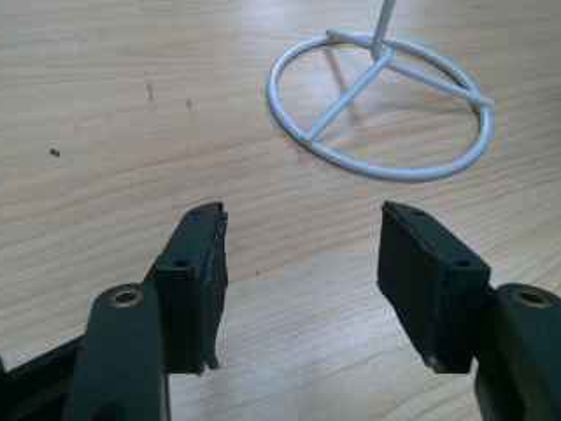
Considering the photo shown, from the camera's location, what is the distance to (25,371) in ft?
0.193

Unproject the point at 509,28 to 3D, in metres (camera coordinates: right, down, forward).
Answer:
(0.185, -0.147, 0.314)

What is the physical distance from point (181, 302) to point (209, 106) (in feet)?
0.569

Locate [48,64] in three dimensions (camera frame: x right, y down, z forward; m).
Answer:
(-0.148, -0.093, 0.235)

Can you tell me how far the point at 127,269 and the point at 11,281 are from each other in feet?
0.152

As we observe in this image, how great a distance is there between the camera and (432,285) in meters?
0.078

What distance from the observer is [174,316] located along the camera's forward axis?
0.073 meters

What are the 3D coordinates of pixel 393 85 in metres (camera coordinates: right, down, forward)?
(0.074, -0.082, 0.253)

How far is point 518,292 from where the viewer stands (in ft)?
0.226

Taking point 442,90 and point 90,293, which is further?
point 442,90

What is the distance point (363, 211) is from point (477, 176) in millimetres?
72

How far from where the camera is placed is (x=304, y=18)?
0.968 feet

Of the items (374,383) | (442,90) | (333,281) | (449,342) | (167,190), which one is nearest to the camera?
(449,342)

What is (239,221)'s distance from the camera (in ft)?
0.585

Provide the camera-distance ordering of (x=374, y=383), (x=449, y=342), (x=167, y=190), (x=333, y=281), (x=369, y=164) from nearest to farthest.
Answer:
1. (x=449, y=342)
2. (x=374, y=383)
3. (x=333, y=281)
4. (x=167, y=190)
5. (x=369, y=164)

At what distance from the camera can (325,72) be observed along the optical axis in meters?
0.255

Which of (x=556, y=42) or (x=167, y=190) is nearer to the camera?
(x=167, y=190)

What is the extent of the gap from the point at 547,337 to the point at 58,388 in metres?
0.077

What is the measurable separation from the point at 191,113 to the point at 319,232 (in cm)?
10.5

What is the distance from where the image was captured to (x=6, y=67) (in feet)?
0.753

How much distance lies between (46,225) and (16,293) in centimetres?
3.3

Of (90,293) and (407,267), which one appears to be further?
(90,293)

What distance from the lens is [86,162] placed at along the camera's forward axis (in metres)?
0.191
